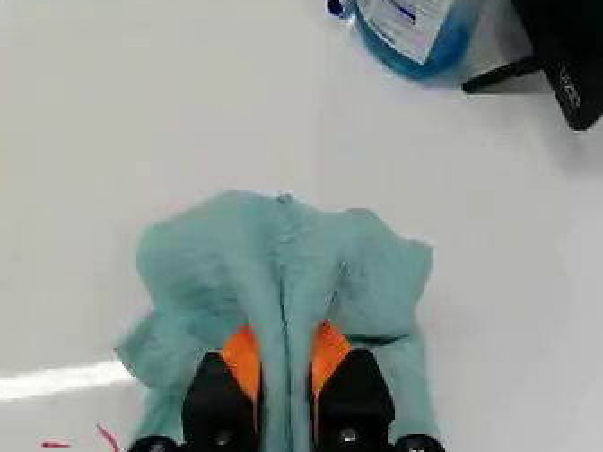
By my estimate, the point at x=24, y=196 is 321 mm from the camera.
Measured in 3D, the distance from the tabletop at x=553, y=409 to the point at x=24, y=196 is 403 mm.
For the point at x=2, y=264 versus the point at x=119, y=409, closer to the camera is the point at x=119, y=409.
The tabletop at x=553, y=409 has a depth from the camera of 273 mm.
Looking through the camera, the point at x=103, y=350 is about 271 mm away.
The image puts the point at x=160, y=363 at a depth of 169 mm.
